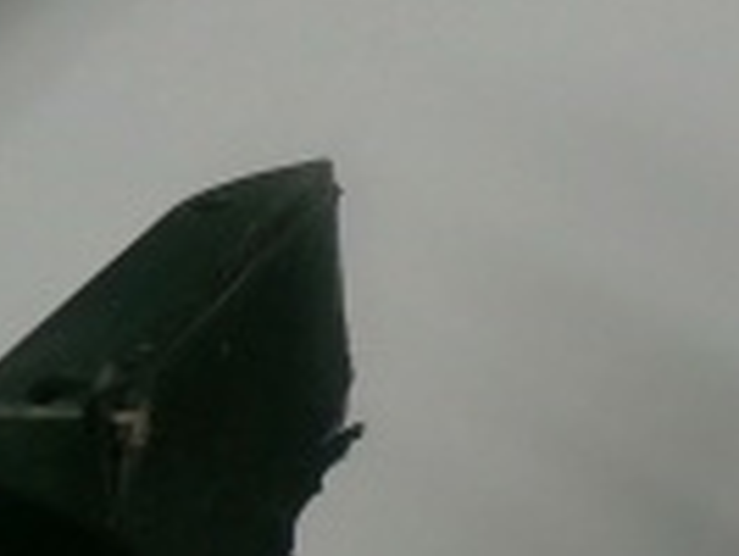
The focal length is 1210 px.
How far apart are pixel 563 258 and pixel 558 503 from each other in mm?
43

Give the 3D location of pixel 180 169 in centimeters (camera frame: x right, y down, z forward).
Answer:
(-3.4, -2.1, 24.5)

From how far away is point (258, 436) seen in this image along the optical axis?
0.089 metres

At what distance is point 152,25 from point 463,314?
0.105 m

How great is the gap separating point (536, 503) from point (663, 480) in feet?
0.065

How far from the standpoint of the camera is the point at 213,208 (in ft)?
0.312

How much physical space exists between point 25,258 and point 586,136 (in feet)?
0.349

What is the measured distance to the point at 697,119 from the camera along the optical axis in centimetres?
20.9

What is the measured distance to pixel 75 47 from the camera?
27.2cm

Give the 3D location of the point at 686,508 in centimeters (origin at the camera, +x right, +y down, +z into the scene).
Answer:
(4.6, 3.4, 17.6)

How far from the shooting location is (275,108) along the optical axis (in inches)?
9.63

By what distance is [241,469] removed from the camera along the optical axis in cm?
8.6

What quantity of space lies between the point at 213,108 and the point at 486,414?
9.1 centimetres

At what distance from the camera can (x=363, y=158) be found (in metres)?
0.231

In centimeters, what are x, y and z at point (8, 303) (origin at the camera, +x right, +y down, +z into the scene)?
(-6.3, 0.4, 24.2)

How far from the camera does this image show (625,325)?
194 millimetres

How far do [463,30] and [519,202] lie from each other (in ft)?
0.145

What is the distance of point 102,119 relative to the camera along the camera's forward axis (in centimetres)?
25.8
